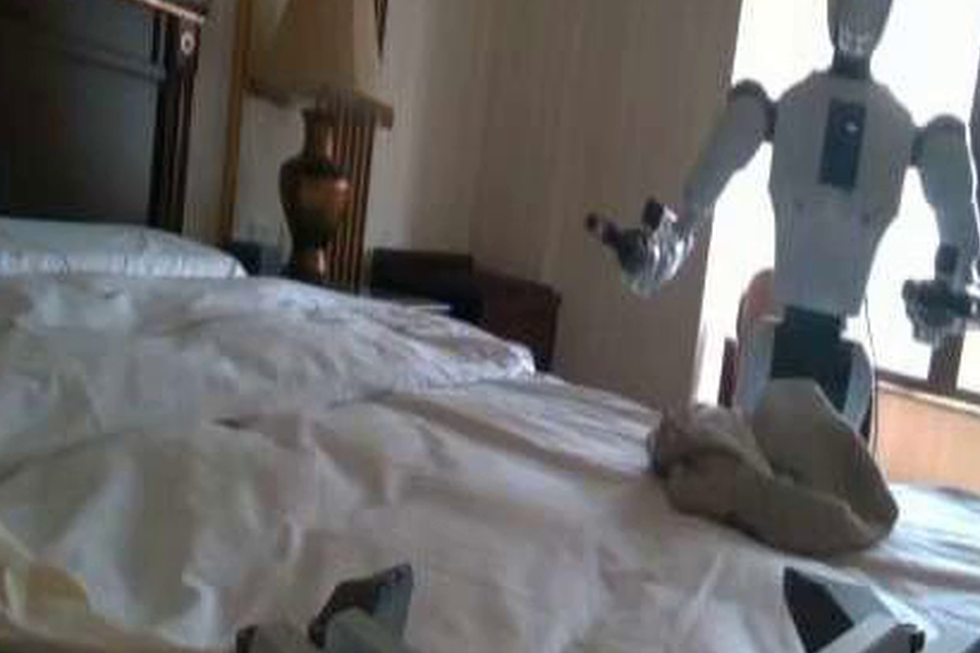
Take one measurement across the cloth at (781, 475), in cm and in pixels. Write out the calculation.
True span ≈ 28.3 cm
Edges: (678, 507), (865, 450)
Span in pixels = sqrt((865 - 678)^2 + (507 - 450)^2) = 195 px
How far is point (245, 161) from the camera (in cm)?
237.4
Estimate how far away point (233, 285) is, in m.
1.350
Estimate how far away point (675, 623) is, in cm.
68.3
